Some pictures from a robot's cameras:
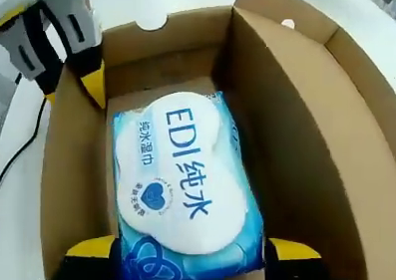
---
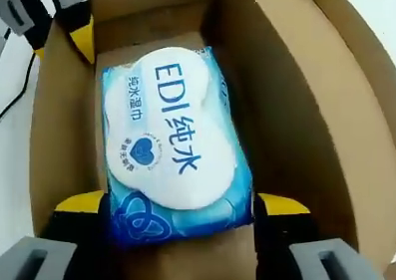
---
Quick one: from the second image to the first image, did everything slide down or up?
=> down
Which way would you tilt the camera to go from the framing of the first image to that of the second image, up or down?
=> down
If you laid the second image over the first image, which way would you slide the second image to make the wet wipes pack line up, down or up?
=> down
